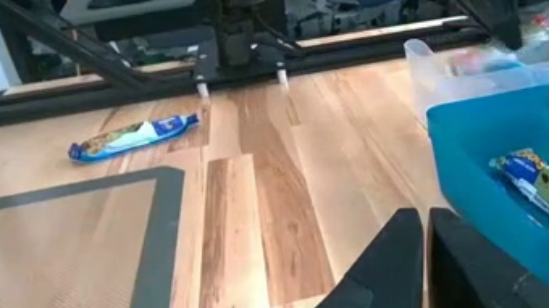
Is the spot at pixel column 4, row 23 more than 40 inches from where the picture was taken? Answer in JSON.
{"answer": false}
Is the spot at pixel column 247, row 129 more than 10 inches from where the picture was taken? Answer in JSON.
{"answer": true}
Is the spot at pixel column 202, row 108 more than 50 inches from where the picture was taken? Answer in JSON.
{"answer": false}
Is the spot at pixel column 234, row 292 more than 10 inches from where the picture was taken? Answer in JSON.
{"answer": true}
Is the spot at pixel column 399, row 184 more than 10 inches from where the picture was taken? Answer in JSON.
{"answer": true}
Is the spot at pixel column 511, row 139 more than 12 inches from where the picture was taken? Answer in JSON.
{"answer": true}
